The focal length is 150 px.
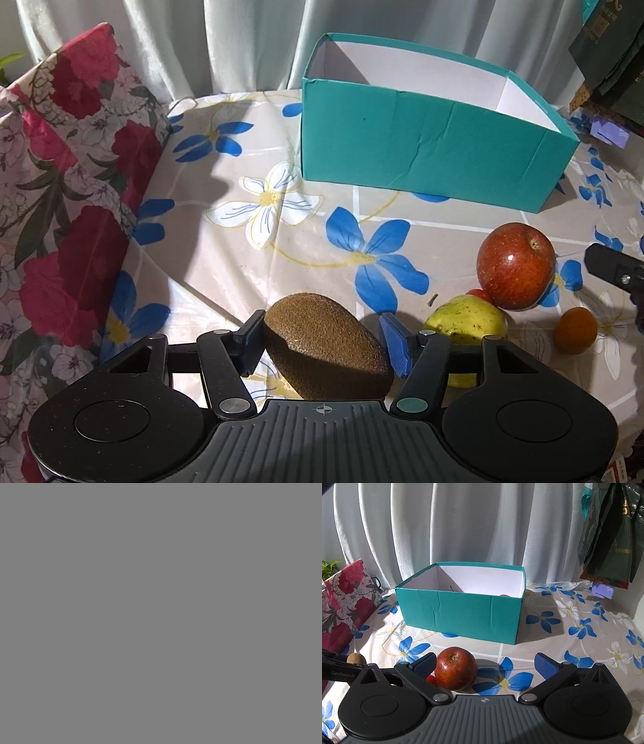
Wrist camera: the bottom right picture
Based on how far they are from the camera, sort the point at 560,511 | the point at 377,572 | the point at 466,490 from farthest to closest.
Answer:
the point at 377,572, the point at 560,511, the point at 466,490

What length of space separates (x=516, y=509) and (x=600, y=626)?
459 mm

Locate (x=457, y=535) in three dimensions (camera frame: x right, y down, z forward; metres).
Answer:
(-0.094, -0.282, 0.450)

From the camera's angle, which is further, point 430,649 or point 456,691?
point 430,649

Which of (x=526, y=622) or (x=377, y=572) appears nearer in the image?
(x=526, y=622)

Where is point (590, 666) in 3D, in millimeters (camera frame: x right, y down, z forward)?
(222, 101, 247)

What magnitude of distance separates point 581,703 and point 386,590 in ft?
2.330

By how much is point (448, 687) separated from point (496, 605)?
0.158 metres

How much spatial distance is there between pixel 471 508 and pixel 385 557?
14.89 inches

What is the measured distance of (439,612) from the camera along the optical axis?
0.994 feet

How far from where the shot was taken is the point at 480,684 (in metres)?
0.235

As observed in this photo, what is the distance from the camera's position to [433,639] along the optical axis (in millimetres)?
323

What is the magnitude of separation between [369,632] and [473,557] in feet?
1.412

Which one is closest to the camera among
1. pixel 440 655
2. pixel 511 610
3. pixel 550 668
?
pixel 550 668

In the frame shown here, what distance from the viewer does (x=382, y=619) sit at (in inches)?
15.04

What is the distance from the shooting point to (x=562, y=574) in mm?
552

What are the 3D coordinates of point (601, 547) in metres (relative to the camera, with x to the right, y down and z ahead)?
(0.322, -0.195, 0.286)

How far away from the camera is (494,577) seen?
0.445 metres

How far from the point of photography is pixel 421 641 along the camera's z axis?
1.040 feet

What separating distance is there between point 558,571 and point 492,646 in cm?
44.7

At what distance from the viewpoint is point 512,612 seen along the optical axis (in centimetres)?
26.4

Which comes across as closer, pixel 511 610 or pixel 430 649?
pixel 511 610

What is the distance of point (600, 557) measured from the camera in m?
0.304
